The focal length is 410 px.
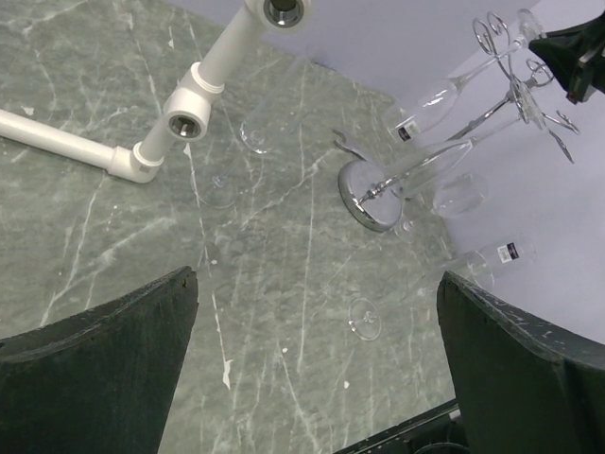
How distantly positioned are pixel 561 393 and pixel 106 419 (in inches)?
3.64

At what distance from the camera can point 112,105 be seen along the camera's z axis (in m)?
0.531

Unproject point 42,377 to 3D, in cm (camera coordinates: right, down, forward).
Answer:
(-4.5, 2.6, 7.3)

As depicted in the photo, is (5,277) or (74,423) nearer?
(74,423)

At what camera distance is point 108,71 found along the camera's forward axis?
550mm

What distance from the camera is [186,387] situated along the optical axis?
43.3cm

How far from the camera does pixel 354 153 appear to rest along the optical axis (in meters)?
0.812

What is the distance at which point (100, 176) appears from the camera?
0.480 metres

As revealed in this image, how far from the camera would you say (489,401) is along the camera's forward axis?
0.096 m

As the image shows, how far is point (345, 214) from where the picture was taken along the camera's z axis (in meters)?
0.715

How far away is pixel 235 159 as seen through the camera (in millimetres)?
616

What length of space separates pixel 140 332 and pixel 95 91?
50.9cm

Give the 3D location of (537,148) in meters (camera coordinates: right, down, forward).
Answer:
(0.489, -0.162, 0.810)

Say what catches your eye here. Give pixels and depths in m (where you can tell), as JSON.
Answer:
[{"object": "held glass", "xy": [430, 99]}, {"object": "rack", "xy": [371, 194], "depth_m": 0.752}, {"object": "foot disc", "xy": [363, 319], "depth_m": 0.629}, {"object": "label", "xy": [501, 256], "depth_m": 0.603}]

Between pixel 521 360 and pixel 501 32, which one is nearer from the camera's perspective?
pixel 521 360

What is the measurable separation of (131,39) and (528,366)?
0.663 metres

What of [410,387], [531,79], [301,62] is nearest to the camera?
[531,79]

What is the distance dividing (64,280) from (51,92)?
229 millimetres
